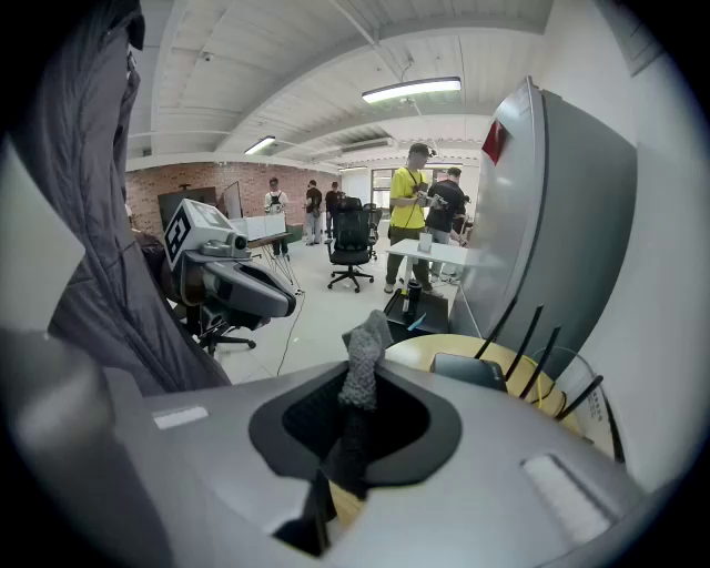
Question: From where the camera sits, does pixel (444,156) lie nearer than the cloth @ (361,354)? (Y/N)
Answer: N.

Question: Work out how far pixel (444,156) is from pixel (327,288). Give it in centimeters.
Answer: They're about 467.6 cm apart.

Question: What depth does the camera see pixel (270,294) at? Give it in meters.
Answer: That's 0.152 m.

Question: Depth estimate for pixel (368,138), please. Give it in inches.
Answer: Roughly 130.7 in.

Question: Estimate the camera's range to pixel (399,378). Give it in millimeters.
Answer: 77 mm from the camera.

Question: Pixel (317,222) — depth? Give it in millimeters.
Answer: Around 4542 mm.

